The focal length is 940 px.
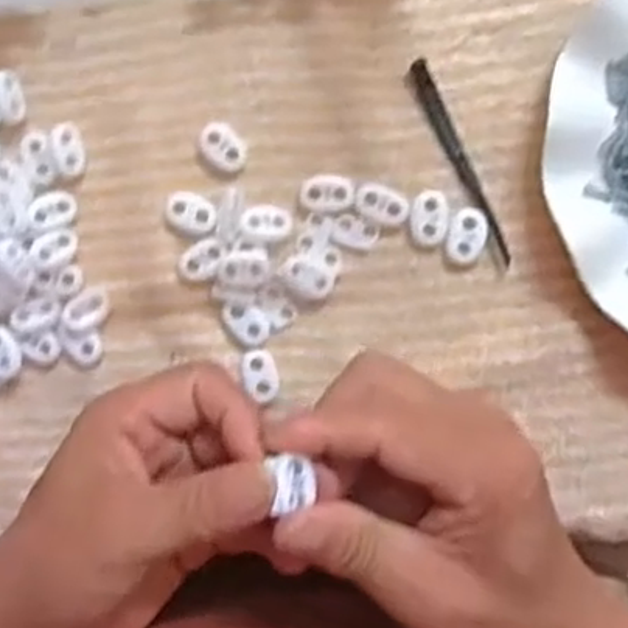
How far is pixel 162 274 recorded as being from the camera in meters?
0.396

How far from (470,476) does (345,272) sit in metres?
0.115

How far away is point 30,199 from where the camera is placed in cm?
38.5

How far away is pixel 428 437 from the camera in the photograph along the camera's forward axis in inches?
12.54

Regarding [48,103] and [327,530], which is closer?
[327,530]

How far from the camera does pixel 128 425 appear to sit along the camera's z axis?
0.340m

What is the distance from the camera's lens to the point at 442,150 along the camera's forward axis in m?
0.394

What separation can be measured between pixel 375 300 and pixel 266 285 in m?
0.047

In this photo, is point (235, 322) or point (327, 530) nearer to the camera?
point (327, 530)

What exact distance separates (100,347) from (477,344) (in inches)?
6.18

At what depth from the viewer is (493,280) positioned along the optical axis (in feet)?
1.311

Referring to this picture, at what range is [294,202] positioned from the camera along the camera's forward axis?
397 millimetres

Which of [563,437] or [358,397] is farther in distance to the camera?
[563,437]

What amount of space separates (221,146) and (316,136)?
40 mm

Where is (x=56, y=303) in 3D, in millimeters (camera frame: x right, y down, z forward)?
(-109, -4, 390)

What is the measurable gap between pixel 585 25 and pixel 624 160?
0.180ft

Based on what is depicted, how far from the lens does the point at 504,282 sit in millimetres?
399

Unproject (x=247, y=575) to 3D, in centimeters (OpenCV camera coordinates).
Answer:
(-2.9, 10.9, 40.4)

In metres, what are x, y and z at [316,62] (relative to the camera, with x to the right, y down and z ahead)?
(0.001, -0.104, 0.389)

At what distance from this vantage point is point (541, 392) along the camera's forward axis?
406mm

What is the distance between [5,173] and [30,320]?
0.063 metres
